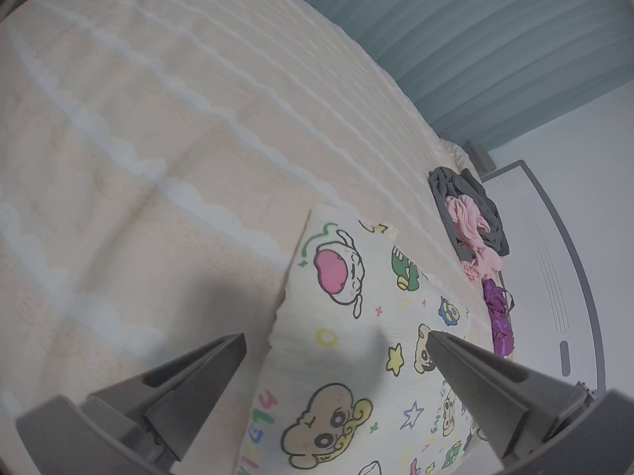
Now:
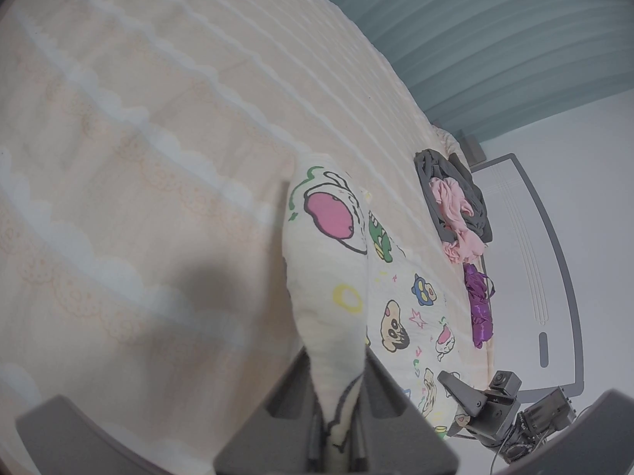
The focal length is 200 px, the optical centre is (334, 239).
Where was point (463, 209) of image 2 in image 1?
[479, 226]
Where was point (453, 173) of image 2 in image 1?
[467, 189]
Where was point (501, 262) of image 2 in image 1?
[518, 271]
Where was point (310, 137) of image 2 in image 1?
[333, 175]
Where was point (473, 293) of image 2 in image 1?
[492, 309]
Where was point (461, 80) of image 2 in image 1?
[465, 90]
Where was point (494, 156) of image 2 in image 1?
[503, 164]
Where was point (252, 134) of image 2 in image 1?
[277, 180]
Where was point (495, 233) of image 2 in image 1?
[511, 247]
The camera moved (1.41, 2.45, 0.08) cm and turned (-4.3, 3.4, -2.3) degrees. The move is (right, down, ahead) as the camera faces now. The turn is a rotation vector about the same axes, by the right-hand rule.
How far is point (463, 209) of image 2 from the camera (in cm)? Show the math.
Match in image 1: (479, 226)
Lens distortion: too large to triangulate
Depth by eye ≈ 47.2 cm
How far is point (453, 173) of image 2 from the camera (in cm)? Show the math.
Match in image 1: (467, 189)
Lens distortion: too large to triangulate
Depth by eye ≈ 49.8 cm
